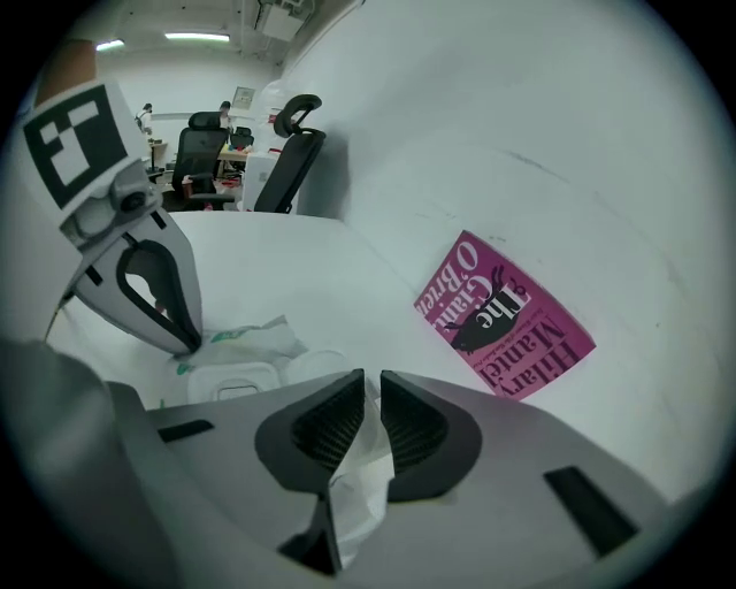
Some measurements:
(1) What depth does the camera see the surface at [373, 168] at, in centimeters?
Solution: I'd estimate 42.5 cm.
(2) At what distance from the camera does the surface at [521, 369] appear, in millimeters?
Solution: About 194 mm from the camera.
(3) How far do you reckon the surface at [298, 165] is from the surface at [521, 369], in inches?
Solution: About 29.3 in.
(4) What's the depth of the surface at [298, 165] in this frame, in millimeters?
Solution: Its depth is about 465 mm.
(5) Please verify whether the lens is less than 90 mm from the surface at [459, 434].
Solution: Yes.
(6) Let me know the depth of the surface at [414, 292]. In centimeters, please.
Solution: About 36.8 cm.
